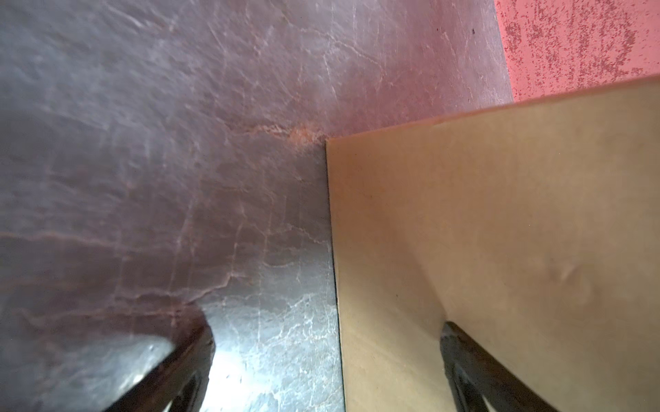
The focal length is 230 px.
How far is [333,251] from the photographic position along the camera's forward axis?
5.68 inches

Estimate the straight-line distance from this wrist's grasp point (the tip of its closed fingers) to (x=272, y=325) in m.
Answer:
0.037

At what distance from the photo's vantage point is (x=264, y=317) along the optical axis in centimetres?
11.5

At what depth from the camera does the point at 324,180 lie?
0.136 metres

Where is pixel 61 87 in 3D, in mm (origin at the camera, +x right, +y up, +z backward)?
(-75, 31, -66)

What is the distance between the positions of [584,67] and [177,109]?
600 millimetres

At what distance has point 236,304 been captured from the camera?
0.344ft

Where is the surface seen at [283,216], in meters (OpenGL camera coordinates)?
(-0.022, -0.006, -0.118)

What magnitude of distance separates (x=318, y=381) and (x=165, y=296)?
0.107 metres

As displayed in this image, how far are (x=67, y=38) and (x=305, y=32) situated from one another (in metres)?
0.092

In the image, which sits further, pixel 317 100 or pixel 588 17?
pixel 588 17

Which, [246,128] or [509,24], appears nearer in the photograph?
[246,128]

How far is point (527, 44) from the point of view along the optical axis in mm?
392

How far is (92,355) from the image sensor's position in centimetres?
7.4

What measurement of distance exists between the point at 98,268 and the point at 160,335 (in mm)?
31

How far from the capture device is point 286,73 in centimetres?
11.4

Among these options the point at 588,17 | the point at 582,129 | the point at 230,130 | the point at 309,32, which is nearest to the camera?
the point at 582,129

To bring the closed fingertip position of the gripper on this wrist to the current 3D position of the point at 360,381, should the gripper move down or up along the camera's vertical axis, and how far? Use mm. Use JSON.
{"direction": "down", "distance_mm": 51}

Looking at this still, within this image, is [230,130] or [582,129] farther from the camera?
[230,130]

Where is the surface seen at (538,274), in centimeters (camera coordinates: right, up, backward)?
(6.5, -2.0, -7.1)

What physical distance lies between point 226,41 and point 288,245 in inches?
3.51

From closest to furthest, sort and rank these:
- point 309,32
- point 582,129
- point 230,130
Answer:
1. point 582,129
2. point 230,130
3. point 309,32

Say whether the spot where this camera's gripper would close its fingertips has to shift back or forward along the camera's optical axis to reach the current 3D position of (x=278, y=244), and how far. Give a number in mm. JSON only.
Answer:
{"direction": "forward", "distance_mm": 24}

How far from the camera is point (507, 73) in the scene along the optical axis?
16.06 inches

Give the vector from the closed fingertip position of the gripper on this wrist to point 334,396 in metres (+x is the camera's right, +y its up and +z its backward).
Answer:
(0.006, -0.069, -0.061)

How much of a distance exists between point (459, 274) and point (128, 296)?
0.389ft

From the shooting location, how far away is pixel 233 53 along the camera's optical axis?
96mm
